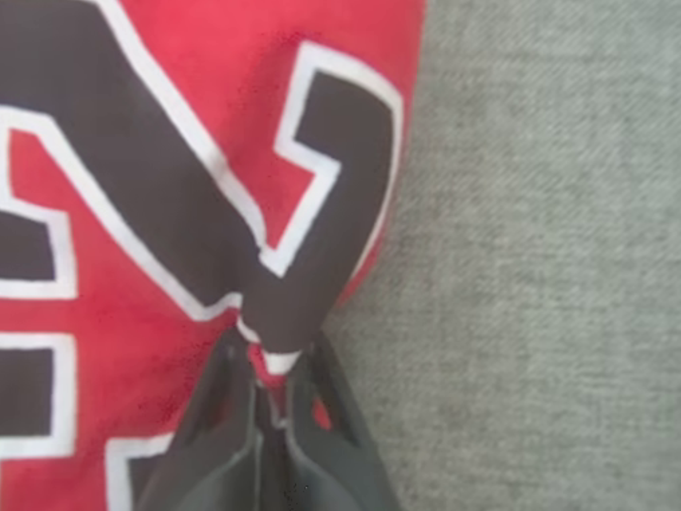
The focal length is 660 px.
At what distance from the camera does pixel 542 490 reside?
9.6 centimetres

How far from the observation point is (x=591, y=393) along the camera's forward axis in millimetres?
98

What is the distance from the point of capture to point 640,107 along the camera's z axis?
0.107 metres

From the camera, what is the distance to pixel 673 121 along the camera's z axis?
10.6cm

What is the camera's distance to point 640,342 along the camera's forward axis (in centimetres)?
9.9

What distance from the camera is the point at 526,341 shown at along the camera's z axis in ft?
0.326

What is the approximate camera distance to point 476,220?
0.103 meters

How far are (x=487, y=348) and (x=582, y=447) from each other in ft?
0.065

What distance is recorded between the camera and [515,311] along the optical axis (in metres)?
0.100

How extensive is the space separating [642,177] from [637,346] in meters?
0.026

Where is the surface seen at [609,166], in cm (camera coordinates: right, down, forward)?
(4.0, -1.3, 10.5)

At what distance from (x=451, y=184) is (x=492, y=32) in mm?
25

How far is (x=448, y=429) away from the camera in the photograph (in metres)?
0.097

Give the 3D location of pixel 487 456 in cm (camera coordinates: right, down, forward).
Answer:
(2.2, 3.0, 9.6)

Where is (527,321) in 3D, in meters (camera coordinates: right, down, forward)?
(0.028, 0.010, 0.100)
